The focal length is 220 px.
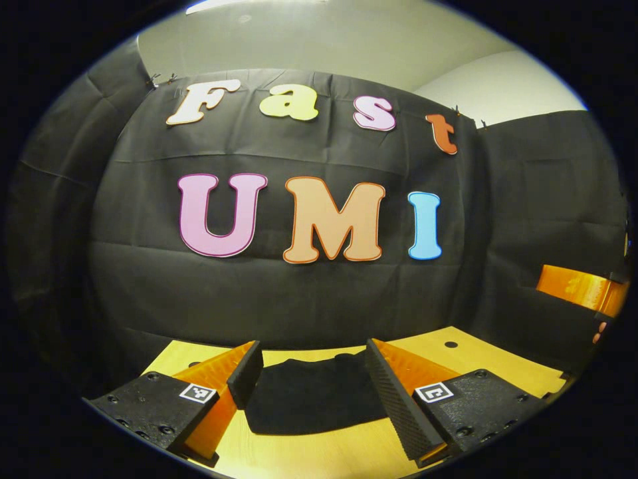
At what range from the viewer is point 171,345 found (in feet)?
1.487

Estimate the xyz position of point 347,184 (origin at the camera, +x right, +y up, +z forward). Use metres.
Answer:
(0.095, 0.204, 0.665)

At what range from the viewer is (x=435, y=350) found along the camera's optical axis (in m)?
0.532

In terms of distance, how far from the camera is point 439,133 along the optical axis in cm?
76.6

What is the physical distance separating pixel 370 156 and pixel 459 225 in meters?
0.489

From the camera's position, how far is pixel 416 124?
0.753m

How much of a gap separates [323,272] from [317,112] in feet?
2.206

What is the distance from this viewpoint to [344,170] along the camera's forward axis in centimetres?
66.8

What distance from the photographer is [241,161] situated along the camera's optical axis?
1.996 feet

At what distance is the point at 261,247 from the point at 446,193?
29.93 inches

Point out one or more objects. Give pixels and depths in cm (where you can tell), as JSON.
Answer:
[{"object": "wooden table", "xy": [489, 359]}, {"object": "black cloth wall", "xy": [289, 293], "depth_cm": 60.7}, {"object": "black garment", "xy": [312, 396], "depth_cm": 34.4}]

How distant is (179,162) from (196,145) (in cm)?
9.1

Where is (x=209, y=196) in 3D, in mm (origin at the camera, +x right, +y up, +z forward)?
(-341, 153, 582)

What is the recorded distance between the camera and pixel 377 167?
2.268 ft

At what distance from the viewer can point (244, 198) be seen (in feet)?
1.961

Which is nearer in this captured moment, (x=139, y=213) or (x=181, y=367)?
(x=181, y=367)

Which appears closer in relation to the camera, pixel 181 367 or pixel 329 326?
pixel 181 367
